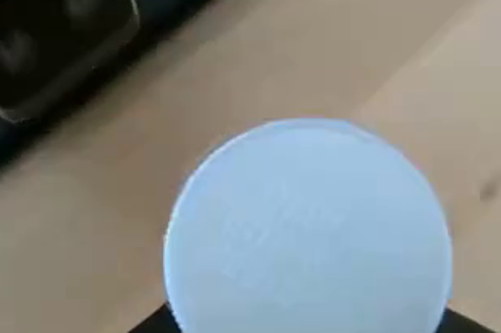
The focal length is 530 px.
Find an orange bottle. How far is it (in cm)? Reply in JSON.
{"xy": [311, 262], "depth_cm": 8.1}
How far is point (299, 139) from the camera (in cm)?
8.4
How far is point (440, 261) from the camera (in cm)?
8.1
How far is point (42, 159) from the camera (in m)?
0.15
